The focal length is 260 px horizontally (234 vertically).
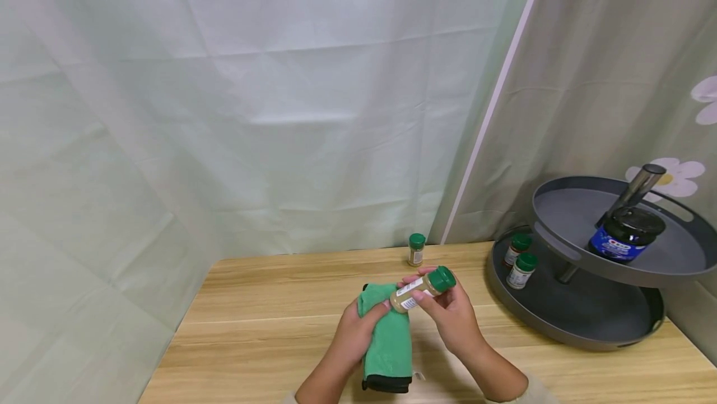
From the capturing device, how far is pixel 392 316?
0.404 meters

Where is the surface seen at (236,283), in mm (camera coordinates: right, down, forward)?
(-327, 221, 646)

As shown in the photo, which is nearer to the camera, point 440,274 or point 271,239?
point 440,274

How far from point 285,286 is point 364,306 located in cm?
30.4

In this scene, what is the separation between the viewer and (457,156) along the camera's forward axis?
554mm

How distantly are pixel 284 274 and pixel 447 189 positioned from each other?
0.462 m

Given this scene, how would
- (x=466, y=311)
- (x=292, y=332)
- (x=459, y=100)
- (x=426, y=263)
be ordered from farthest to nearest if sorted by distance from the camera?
(x=426, y=263) → (x=292, y=332) → (x=459, y=100) → (x=466, y=311)

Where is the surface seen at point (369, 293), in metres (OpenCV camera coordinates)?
(-0.001, 0.156, 0.410)

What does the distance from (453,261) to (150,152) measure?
694 millimetres

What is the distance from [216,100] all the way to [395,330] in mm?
481

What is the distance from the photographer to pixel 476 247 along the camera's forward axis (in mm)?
704

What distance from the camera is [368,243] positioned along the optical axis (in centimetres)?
70.7

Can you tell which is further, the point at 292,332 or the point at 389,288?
the point at 292,332

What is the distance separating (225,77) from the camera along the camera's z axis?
15.52 inches

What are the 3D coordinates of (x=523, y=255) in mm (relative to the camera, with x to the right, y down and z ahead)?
(315, 119, 537)

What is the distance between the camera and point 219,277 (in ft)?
2.165

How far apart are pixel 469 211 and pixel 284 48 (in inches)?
20.16

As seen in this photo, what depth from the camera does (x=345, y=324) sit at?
0.398 metres

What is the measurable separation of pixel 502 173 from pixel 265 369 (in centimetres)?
63.2

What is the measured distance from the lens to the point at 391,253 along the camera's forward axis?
0.699 metres

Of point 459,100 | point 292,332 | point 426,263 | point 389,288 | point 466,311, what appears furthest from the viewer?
point 426,263

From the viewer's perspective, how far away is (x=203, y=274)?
65.5cm

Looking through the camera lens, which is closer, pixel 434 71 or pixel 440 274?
pixel 440 274
